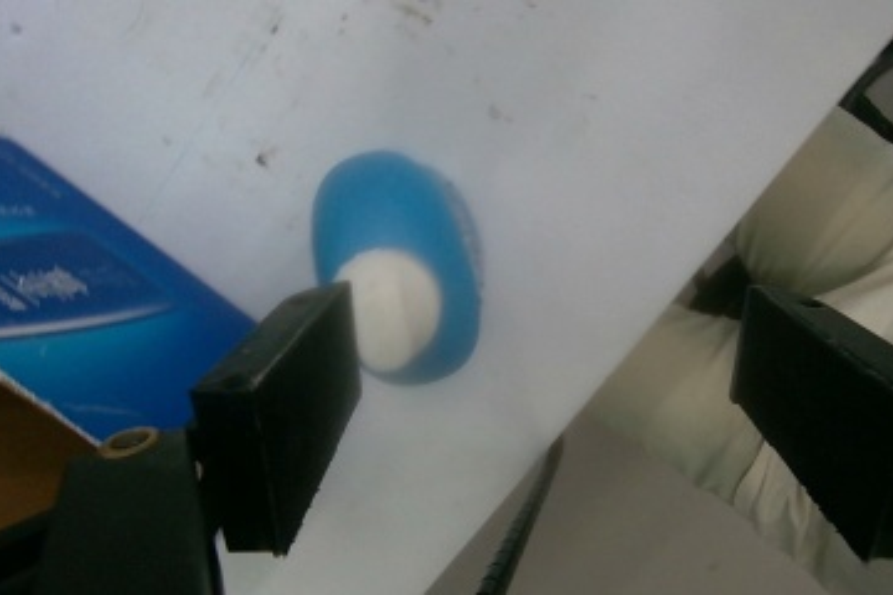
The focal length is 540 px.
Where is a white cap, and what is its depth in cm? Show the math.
Pixel: (395, 298)
Endpoints: (377, 250), (411, 359)
Apparent span = sqrt((411 - 377)**2 + (359 - 250)**2) = 114 px
True span ~ 3.3 cm
Depth = focal length * true span / apparent span = 540 * 3.3 / 114 = 15.6 cm
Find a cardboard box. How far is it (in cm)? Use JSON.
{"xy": [100, 328], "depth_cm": 23.6}
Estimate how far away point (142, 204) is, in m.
0.33
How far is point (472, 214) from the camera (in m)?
0.34
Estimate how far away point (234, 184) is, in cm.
32.9
